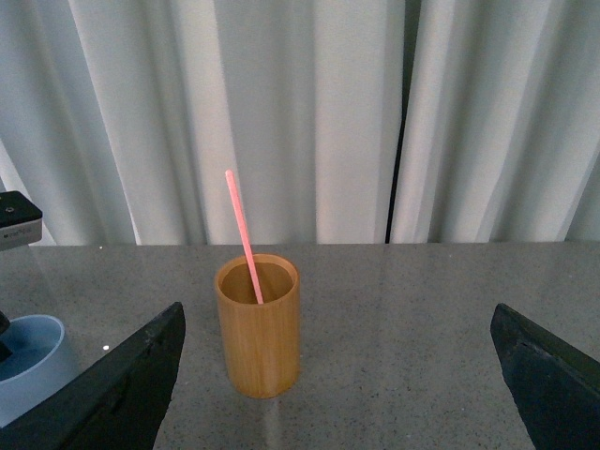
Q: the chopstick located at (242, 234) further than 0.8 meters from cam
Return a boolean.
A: False
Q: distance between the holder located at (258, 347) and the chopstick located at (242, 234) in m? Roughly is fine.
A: 0.11 meters.
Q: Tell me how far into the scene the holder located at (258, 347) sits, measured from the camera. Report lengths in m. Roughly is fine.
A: 0.35 meters.
